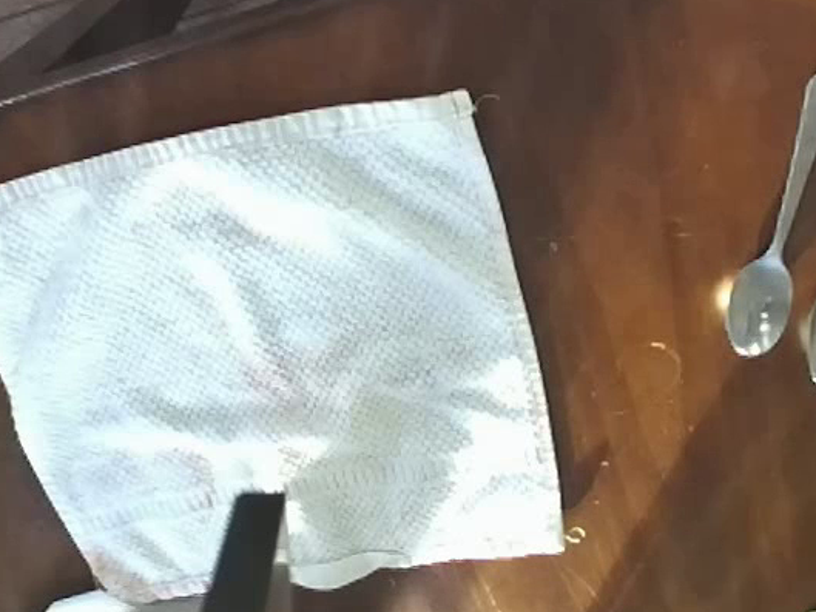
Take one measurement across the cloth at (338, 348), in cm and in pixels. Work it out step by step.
Physical size ≈ 29.2 cm
Edges: (11, 408), (525, 315)
Size in pixels = sqrt((525 - 11)^2 + (408 - 315)^2) = 522 px
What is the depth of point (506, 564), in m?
0.662
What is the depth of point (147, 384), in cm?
61.6
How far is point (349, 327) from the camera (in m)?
0.580
